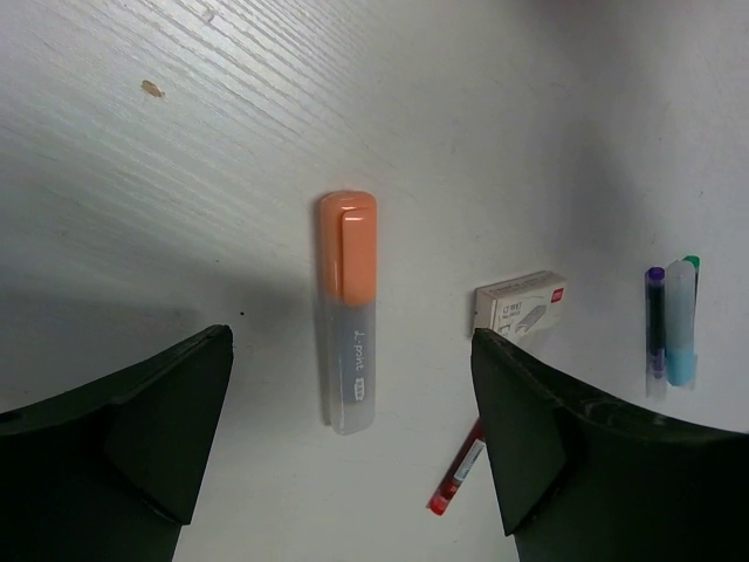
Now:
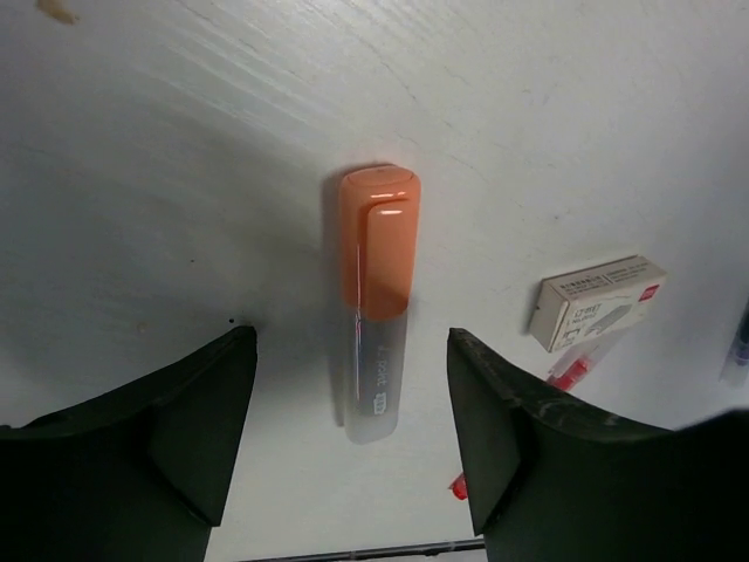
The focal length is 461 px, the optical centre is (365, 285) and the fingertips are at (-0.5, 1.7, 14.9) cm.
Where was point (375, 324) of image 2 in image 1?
[352, 311]
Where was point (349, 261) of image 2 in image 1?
[329, 259]
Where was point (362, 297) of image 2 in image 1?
[341, 287]
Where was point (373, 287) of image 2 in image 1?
[349, 278]
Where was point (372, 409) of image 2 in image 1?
[353, 394]
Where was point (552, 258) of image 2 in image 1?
[480, 270]
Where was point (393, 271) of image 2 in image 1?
[363, 265]
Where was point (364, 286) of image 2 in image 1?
[342, 277]
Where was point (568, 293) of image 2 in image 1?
[495, 294]
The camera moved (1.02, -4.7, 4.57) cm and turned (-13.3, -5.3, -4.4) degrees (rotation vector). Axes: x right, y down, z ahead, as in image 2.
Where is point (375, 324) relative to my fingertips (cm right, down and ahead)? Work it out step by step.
In image 1: (352, 311)
Lens distortion: small
Corrected for the turn = (352, 311) rotated by (13.3, 5.3, 4.4) degrees = (397, 204)
Parallax in y = 204 - 324 = -120 px
Pixels from centre = 204 - 285 = -81 px
Depth = (focal length · move down - pixels from centre · move ahead) / parallax = (461 · (-4.7) - (-81) · 4.57) / (-120) = (-2166.7 - (-370.17)) / (-120) = -1796.53 / (-120) = 15.0 cm
Right of the camera = (x - centre x) · depth / focal length = (375 - 365) · 15.0 / 461 = 0.3 cm
Down from the camera = (y - centre y) · depth / focal length = (324 - 285) · 15.0 / 461 = 1.3 cm
Offset = (right, down, depth) - fingertips = (0.3, 1.3, 15.0) - (-0.5, 1.7, 14.9) = (0.8, -0.4, 0.1) cm
Between the fingers? yes
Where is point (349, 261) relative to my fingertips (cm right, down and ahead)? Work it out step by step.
In image 1: (329, 259)
Lens distortion: small
Corrected for the turn = (329, 259) rotated by (13.3, 5.3, 4.4) degrees = (378, 147)
Parallax in y = 147 - 261 = -114 px
Pixels from centre = 147 - 285 = -138 px
Depth = (focal length · move down - pixels from centre · move ahead) / parallax = (461 · (-4.7) - (-138) · 4.57) / (-114) = (-2166.7 - (-630.66)) / (-114) = -1536.04 / (-114) = 13.5 cm
Right of the camera = (x - centre x) · depth / focal length = (349 - 365) · 13.5 / 461 = -0.5 cm
Down from the camera = (y - centre y) · depth / focal length = (261 - 285) · 13.5 / 461 = -0.7 cm
Offset = (right, down, depth) - fingertips = (-0.5, -0.7, 13.5) - (-0.5, 1.7, 14.9) = (0.0, -2.4, -1.4) cm
Between the fingers? no
